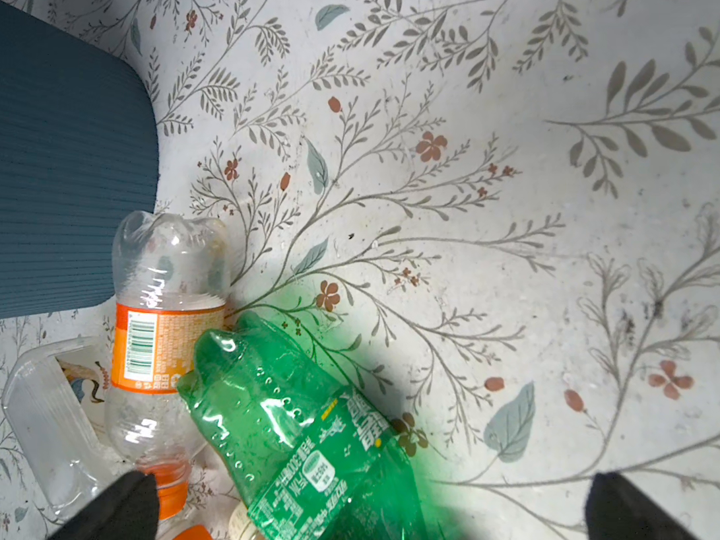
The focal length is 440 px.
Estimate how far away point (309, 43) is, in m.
0.253
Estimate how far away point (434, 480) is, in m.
0.200
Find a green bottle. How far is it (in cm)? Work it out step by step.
Location: (301, 436)
Endpoints: (260, 530), (401, 450)
Span in the image = sqrt((401 - 260)**2 + (530 - 450)**2) = 162 px
True span ~ 6.8 cm
Depth = focal length * true span / span in the image = 440 * 6.8 / 162 = 18.5 cm
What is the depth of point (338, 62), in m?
0.241
